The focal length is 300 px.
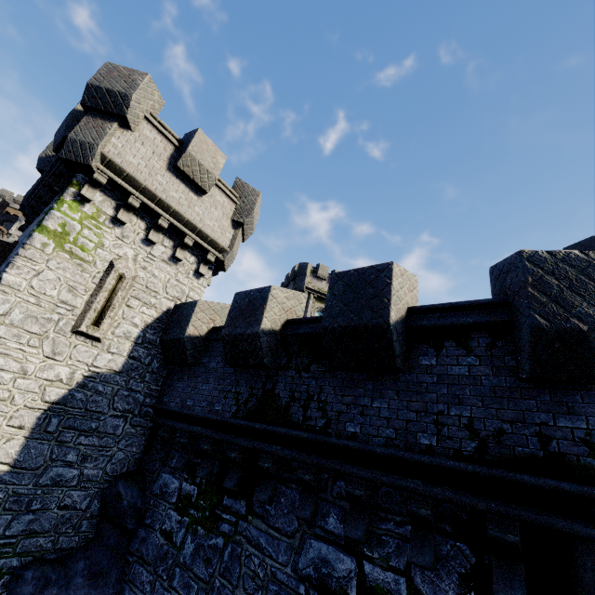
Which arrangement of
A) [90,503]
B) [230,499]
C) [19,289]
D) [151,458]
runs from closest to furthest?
[230,499] < [19,289] < [90,503] < [151,458]

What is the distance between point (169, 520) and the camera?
7211 mm

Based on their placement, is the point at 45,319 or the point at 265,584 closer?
the point at 265,584

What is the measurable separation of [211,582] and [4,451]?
17.1 ft

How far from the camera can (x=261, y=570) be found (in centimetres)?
541

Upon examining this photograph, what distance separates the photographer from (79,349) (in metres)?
7.73

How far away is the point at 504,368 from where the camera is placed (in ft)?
14.0

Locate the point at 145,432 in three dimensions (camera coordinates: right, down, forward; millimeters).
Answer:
(-4479, 3986, 8766)

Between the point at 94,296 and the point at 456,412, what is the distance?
8.86 metres

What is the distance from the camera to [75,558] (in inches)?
278

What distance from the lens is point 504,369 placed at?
4.27 meters

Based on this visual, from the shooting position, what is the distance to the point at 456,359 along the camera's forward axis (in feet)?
15.4

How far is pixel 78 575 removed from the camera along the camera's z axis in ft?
22.6

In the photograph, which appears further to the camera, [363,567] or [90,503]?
[90,503]

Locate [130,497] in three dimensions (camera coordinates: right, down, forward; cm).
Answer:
(-436, 523, 777)

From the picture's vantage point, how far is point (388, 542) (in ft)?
14.8

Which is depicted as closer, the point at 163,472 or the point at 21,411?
the point at 21,411

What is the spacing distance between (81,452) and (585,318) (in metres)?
10.5

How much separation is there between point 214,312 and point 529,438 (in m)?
8.02

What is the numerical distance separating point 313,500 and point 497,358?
3.92 meters

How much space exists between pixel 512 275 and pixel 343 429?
3697mm

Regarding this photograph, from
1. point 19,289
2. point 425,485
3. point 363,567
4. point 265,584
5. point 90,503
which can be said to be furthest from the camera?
point 90,503

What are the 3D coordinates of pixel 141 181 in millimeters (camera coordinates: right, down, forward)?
(-4723, -3511, 9023)
